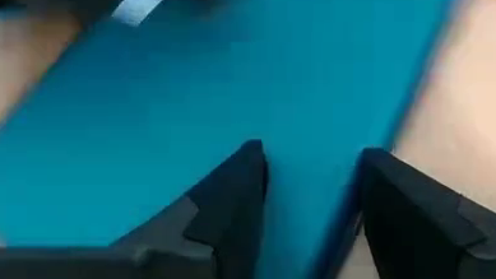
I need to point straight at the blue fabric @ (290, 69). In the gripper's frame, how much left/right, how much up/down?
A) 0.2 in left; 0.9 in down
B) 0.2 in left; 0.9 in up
B)

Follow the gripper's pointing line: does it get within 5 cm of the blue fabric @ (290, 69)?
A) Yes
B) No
A)

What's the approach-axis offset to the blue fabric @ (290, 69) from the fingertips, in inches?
0.5 in

